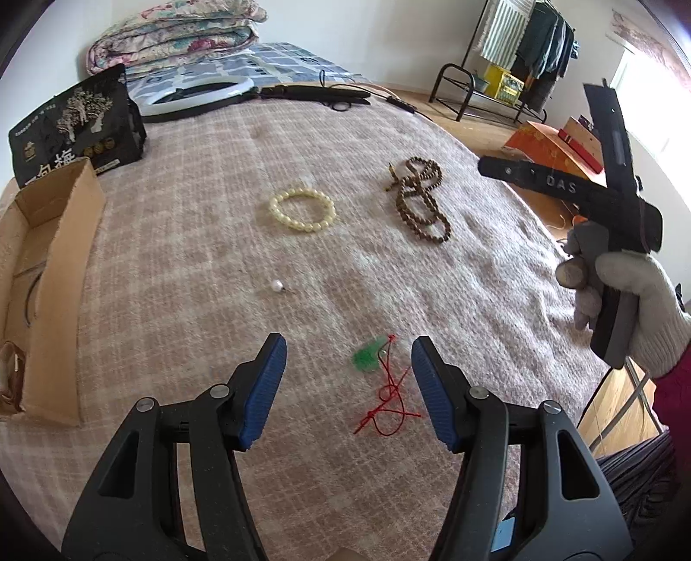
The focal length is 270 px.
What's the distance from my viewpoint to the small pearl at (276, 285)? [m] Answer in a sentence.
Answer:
Seen from the camera, the small pearl at (276, 285) lies at a depth of 0.189 m.
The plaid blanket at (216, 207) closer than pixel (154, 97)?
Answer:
Yes.
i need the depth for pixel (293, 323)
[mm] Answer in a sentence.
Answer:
Seen from the camera, pixel (293, 323) lies at a depth of 179 mm.
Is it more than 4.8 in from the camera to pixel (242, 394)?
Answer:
No.
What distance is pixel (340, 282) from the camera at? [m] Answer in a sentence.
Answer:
Pixel (340, 282) lies at roughly 0.206 m from the camera.
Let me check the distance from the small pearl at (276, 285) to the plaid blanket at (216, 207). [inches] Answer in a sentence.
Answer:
The distance separating the small pearl at (276, 285) and the plaid blanket at (216, 207) is roughly 4.3 in.
